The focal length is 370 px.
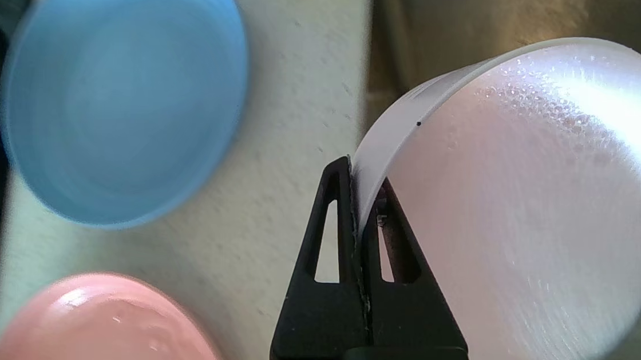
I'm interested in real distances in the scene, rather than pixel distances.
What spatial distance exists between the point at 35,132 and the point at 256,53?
0.622 feet

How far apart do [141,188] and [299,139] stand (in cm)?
12.0

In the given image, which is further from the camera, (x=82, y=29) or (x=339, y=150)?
(x=82, y=29)

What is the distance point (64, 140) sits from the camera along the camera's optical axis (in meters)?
0.282

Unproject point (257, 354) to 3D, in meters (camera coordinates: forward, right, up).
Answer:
(0.227, -0.039, -0.108)

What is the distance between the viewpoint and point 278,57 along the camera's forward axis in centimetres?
24.5

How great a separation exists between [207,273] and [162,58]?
157 mm

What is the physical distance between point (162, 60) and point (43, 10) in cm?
12.1

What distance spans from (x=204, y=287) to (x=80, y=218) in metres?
0.102

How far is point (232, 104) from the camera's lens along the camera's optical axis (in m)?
0.248

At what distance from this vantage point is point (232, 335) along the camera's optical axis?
23.2 centimetres

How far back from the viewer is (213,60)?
0.841 ft

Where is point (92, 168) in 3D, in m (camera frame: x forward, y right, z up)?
(0.273, -0.170, 0.009)

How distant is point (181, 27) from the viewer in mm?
267

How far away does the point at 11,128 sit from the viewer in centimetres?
28.3

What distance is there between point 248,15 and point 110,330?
236mm

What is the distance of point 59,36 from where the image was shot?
0.972ft

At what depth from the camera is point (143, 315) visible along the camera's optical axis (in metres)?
0.237

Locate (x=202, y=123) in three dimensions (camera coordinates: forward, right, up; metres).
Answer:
(0.254, -0.081, 0.039)
